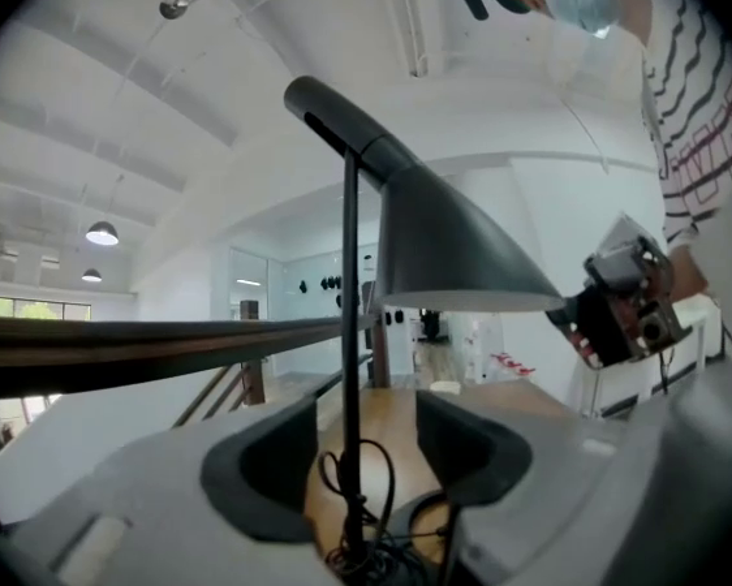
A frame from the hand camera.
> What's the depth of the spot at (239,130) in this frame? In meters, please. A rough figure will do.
2.3 metres, roughly.
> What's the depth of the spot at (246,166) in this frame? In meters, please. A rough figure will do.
2.3 metres, roughly.
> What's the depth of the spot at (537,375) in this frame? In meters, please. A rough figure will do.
1.3 metres, roughly.
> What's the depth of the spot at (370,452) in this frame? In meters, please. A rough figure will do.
0.4 metres, roughly.
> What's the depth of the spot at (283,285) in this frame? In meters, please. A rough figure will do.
4.3 metres, roughly.
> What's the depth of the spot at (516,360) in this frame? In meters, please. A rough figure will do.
1.8 metres, roughly.
